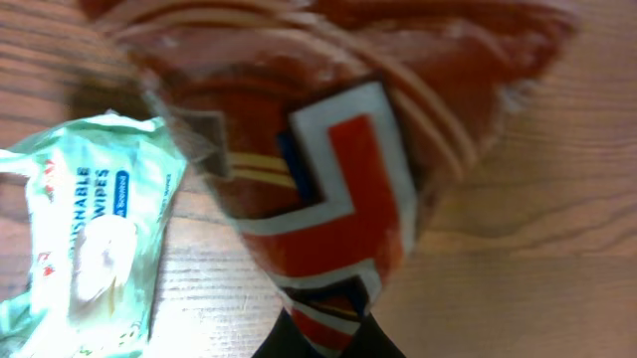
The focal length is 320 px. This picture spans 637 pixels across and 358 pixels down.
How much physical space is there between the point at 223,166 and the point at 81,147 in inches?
2.64

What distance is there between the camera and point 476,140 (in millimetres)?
213

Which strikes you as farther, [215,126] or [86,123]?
[215,126]

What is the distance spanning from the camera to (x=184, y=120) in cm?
16.1

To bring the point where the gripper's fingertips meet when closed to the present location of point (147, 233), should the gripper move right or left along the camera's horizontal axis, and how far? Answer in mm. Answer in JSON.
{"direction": "left", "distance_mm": 67}

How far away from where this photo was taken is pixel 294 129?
176 mm

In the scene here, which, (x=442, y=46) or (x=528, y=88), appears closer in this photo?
(x=442, y=46)

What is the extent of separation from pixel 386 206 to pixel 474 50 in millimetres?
113

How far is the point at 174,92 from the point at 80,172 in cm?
6.2

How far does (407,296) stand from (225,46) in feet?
0.62

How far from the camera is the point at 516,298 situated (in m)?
0.25

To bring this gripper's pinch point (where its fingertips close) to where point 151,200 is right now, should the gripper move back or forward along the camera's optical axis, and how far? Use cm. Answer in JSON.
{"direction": "forward", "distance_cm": 3.4}

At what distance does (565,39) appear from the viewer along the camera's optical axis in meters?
0.22

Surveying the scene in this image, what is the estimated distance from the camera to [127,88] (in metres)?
0.15

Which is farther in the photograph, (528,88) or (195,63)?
(528,88)

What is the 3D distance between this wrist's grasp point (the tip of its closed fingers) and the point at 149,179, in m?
0.08

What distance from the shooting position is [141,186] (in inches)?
4.94

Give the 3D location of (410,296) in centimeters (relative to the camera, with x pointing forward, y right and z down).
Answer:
(21.7, 6.4, 8.0)

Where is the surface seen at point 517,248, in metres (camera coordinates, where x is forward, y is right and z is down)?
(0.238, 0.150, 0.052)

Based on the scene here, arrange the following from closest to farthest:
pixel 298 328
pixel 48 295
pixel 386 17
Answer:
pixel 298 328 → pixel 48 295 → pixel 386 17

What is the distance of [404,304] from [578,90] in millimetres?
199

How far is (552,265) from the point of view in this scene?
9.95 inches

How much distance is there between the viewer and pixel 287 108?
0.17m

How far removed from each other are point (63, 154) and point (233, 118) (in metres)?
0.08

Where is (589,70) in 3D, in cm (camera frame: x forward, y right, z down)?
(23.2, 19.9, -7.8)

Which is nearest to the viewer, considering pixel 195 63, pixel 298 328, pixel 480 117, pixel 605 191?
pixel 298 328

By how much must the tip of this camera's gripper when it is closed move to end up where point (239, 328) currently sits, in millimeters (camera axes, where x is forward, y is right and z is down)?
(90, -44, 52)
